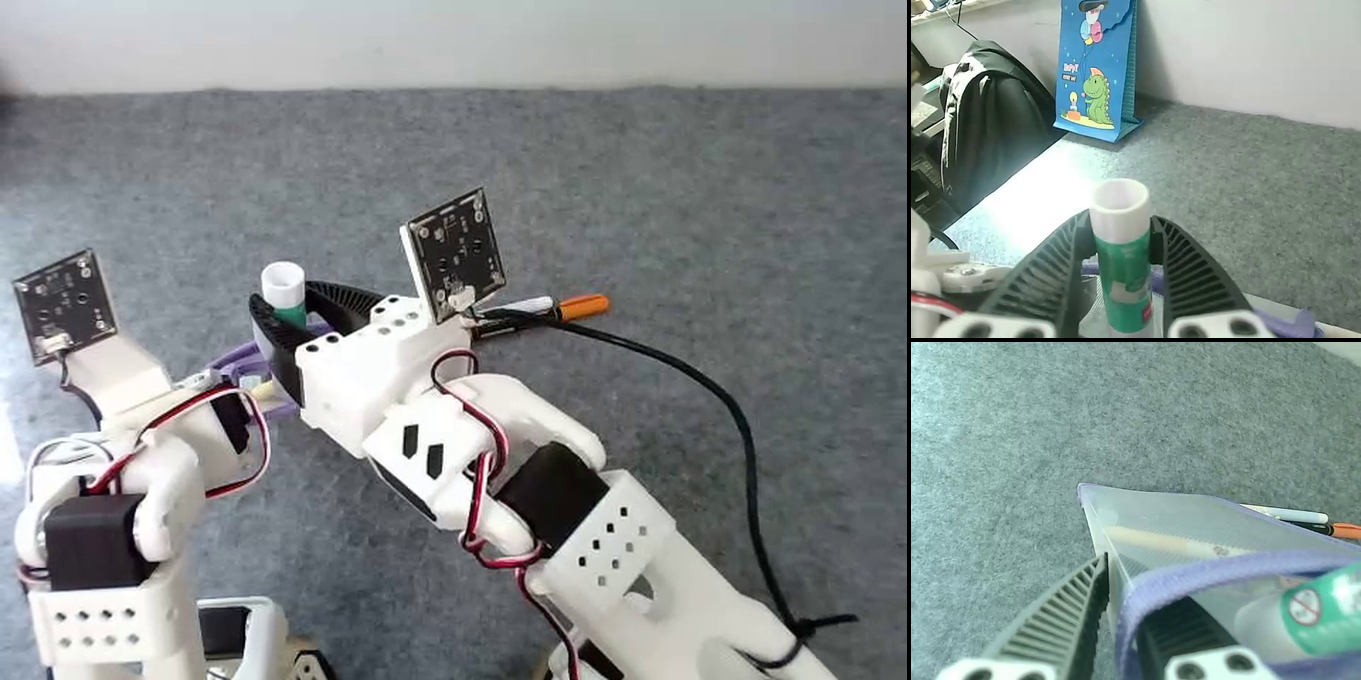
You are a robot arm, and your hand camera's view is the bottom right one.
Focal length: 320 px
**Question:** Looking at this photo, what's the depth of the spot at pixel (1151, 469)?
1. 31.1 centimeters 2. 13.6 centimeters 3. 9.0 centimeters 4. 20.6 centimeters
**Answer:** 1

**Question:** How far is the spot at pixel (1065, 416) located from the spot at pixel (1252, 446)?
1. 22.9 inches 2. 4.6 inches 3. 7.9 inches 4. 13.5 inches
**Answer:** 3

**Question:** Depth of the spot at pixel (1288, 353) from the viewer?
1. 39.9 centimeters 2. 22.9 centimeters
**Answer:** 1

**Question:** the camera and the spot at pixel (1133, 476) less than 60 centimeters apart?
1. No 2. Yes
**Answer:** 2

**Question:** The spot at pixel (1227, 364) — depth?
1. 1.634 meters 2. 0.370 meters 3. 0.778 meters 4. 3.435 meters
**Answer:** 2

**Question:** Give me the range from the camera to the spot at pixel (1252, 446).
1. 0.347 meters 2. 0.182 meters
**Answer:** 1

